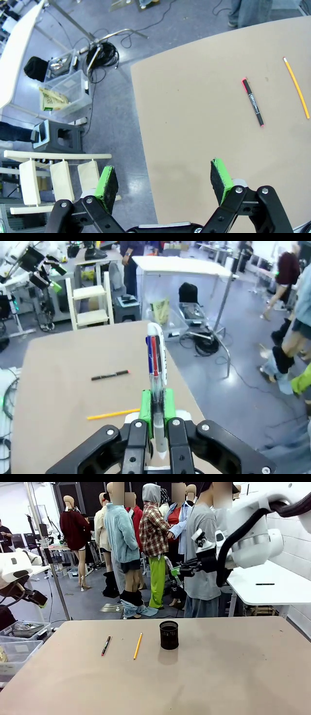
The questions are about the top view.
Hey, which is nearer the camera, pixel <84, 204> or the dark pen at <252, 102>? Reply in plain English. Pixel <84, 204> and the dark pen at <252, 102> differ in depth, and the closer of them is pixel <84, 204>.
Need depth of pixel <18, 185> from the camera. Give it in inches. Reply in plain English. In this image, the depth of pixel <18, 185> is roughly 76.3 inches.
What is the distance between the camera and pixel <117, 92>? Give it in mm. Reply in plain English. From where the picture was taken, pixel <117, 92> is about 1658 millimetres away.
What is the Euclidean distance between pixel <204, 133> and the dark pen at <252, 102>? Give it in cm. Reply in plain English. Measured in 3D, the distance from pixel <204, 133> to the dark pen at <252, 102> is 14.8 centimetres.
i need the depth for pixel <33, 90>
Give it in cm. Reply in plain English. From the viewpoint of this photo, pixel <33, 90> is 230.3 centimetres away.
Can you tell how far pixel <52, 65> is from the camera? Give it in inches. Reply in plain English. The range from the camera to pixel <52, 65> is 79.8 inches.
